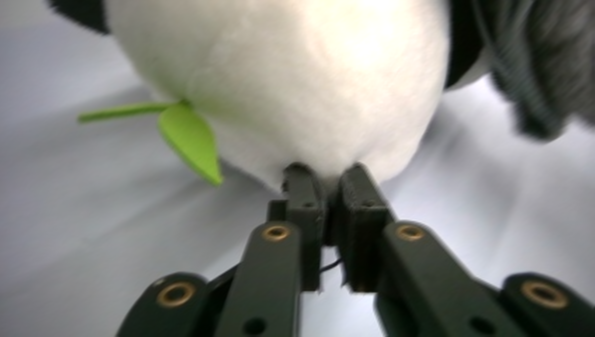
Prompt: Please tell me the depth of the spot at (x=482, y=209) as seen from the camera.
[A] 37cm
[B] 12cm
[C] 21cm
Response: C

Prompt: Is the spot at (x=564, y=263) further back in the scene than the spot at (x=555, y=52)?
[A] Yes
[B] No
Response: A

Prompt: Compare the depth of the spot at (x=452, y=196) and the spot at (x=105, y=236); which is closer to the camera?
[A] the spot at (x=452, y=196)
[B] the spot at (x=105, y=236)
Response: B

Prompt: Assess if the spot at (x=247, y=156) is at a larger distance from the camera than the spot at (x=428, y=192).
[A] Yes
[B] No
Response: B

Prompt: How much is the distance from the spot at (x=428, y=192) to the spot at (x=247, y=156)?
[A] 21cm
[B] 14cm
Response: B

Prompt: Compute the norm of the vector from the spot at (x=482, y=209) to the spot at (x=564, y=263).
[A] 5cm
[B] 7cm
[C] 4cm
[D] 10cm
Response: B

